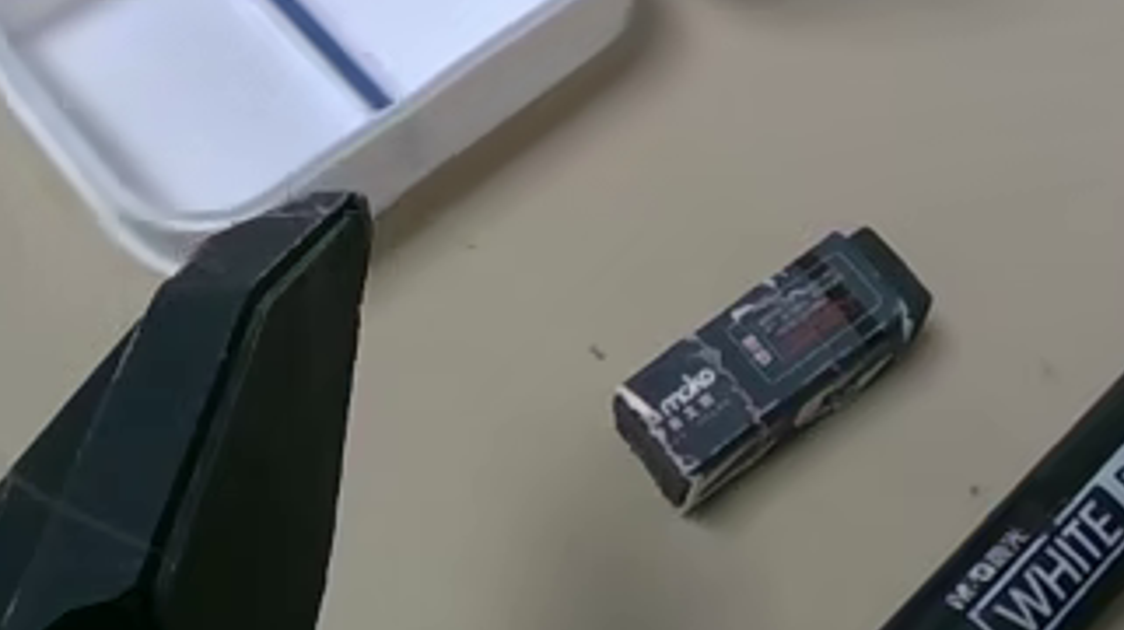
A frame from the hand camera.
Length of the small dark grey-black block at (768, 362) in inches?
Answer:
1.7 inches.
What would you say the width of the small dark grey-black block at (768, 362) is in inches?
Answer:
0.7 inches.
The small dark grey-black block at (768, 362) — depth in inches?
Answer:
6.9 inches.
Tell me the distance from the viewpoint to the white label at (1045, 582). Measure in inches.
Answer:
6.4 inches.
